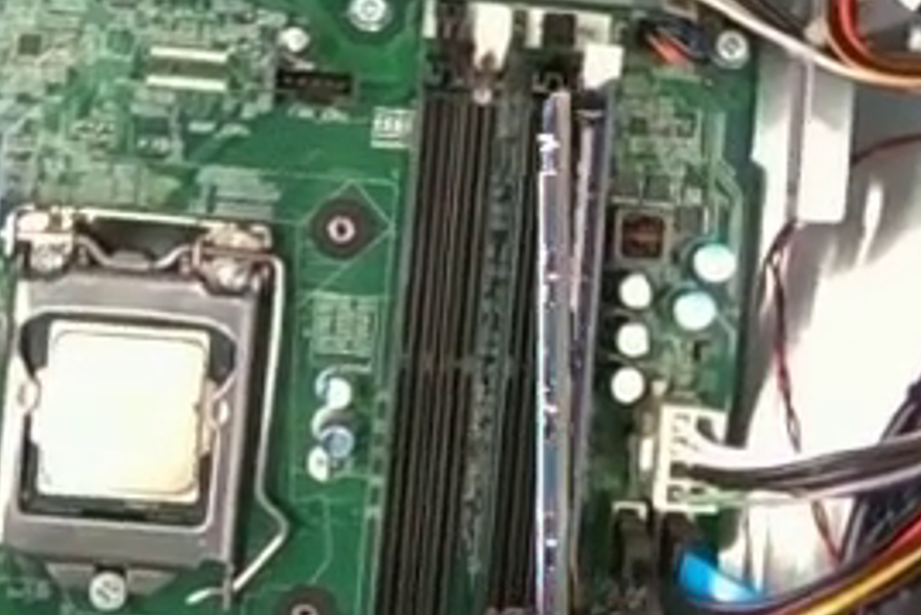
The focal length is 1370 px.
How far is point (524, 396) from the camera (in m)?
0.264
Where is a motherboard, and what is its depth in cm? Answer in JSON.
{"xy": [5, 427], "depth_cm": 25.6}
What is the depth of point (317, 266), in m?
0.268
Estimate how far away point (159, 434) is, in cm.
25.8
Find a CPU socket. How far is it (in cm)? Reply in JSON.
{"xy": [149, 317], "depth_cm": 26.0}
